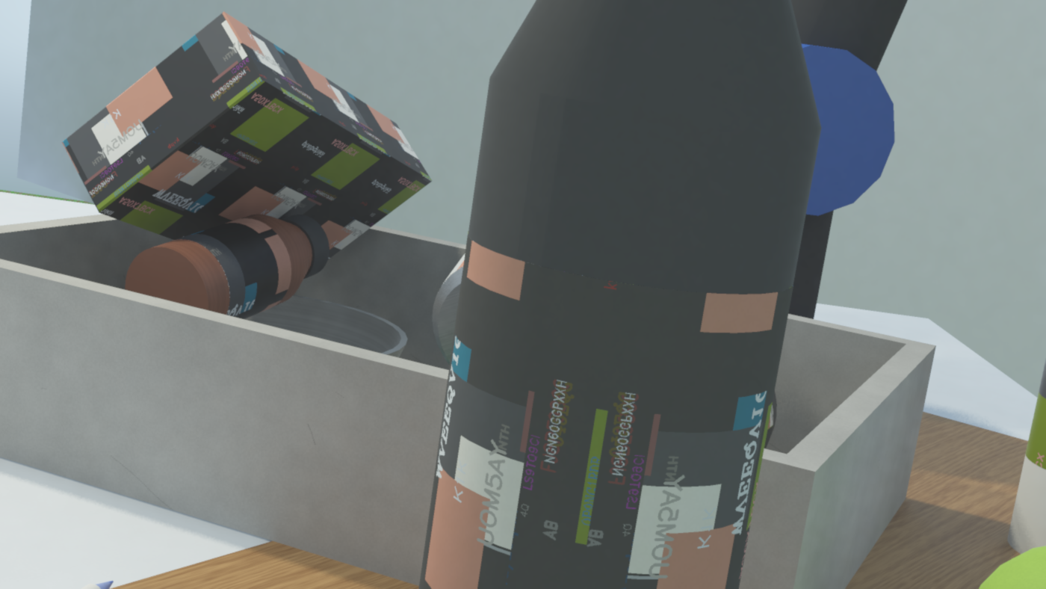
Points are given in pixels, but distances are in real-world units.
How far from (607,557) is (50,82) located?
5147mm

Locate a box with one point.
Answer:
(242, 144)

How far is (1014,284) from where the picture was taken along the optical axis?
297.1cm

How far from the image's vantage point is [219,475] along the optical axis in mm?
562

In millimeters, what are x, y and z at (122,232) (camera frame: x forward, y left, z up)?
(733, 192, 30)

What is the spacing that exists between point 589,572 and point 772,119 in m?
0.10

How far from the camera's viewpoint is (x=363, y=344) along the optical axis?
749mm

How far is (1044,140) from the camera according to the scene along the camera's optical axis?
9.576 ft

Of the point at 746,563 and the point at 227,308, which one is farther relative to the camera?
the point at 227,308

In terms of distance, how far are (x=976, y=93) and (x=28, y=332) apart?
8.780ft

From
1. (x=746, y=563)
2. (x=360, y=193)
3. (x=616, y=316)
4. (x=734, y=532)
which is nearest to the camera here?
(x=616, y=316)

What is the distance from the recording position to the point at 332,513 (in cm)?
54.5

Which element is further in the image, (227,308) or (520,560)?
(227,308)

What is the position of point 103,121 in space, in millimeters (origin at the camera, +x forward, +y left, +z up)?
(642, 176, 73)

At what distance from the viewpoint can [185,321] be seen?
56.0 cm

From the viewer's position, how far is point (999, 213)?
2984mm

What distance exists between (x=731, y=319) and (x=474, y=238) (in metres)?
0.06

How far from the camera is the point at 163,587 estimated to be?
502 millimetres
